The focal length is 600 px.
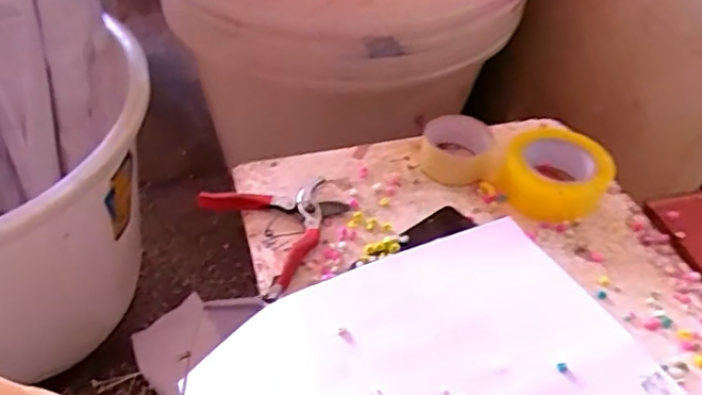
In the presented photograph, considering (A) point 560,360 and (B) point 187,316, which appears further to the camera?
(B) point 187,316

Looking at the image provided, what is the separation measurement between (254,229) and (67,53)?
1.931 ft

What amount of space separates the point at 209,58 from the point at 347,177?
49.3 centimetres

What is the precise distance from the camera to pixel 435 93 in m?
1.129

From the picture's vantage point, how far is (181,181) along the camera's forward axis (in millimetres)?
1594

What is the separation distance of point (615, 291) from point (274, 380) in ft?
1.268

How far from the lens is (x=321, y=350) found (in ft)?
1.929

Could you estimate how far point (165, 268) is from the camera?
149.6cm

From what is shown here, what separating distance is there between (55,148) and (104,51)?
20.5cm

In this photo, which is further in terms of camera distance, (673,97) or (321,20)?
(673,97)

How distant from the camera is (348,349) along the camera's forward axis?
0.589 meters

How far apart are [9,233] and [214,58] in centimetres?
52.1

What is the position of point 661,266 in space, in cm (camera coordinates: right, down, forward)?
(35.0, 8.0, 72.6)

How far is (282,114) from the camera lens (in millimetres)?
1168

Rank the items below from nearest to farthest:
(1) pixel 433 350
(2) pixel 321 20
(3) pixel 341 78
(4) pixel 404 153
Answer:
(1) pixel 433 350 → (4) pixel 404 153 → (2) pixel 321 20 → (3) pixel 341 78

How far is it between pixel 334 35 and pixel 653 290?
1.892 ft

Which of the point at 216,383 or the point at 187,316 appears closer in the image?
the point at 216,383

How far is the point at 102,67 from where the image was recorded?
106.8 cm

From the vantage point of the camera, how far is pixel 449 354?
59.7cm

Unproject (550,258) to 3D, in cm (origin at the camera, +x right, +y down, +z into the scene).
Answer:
(22.6, 7.0, 71.6)

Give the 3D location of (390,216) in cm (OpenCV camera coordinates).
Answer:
(4.7, 2.4, 73.9)

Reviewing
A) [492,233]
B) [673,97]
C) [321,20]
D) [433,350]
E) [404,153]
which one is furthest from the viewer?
[673,97]

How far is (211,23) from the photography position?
1055mm
